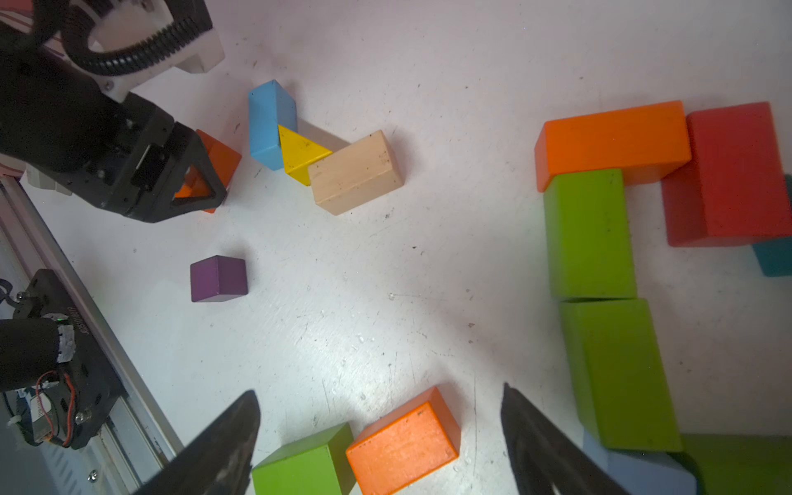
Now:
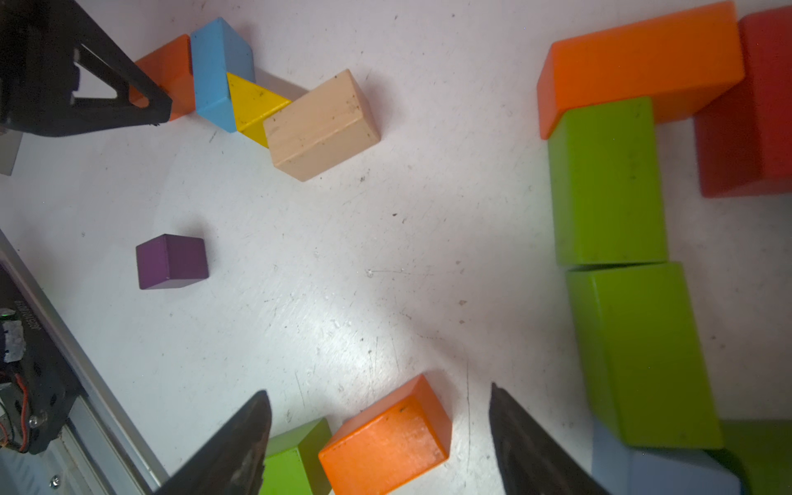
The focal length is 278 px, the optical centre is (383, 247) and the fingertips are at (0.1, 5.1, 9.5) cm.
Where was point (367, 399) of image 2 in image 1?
[386, 407]
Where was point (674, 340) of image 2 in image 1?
[642, 363]
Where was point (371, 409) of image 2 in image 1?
[390, 415]
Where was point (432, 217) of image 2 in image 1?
[446, 251]
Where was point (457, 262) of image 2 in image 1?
[467, 290]
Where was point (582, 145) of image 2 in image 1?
[569, 202]
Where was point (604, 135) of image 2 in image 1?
[586, 195]
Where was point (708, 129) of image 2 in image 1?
[670, 193]
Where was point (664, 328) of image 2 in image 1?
[634, 352]
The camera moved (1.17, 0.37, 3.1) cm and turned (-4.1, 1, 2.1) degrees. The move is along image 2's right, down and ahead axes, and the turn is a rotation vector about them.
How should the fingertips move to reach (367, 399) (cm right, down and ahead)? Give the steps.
Same point in image 1: (386, 407)
Lens distortion: small
With the camera's turn undone = (386, 407) rotated by (4.1, -1, -2.1) degrees = (386, 381)
Disparity in x = 386 - 367 = 19 px
Pixels from centre = 386 - 383 = 3 px
Depth = (focal length * move right - pixels from centre * move ahead) / disparity = (278 * 1.17 - 3 * 3.1) / 19 = (325.26 - 9.3) / 19 = 315.96 / 19 = 16.6 cm
Right of the camera: about -1.0 cm
Down from the camera: about 8.5 cm
Offset = (right, down, depth) - fingertips = (-1.0, 8.5, 16.6) - (0.1, 5.1, 9.5) = (-1.1, 3.4, 7.1) cm
Would closing now pinch that exact spot? no
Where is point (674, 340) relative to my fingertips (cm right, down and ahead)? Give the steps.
Same point in image 1: (642, 363)
Lens distortion: small
With the camera's turn undone = (642, 363) rotated by (4.1, -1, -2.1) degrees = (630, 330)
Disparity in x = 630 - 674 = -44 px
Pixels from centre = 630 - 383 = 247 px
Depth = (focal length * move right - pixels from centre * move ahead) / disparity = (278 * 1.17 - 247 * 3.1) / (-44) = (325.26 - 765.7) / (-44) = -440.44 / (-44) = 10.0 cm
Right of the camera: about 10.5 cm
Down from the camera: about 3.1 cm
Offset = (right, down, depth) - fingertips = (10.5, 3.1, 10.0) - (0.1, 5.1, 9.5) = (10.4, -2.0, 0.5) cm
Would closing now pinch that exact spot? no
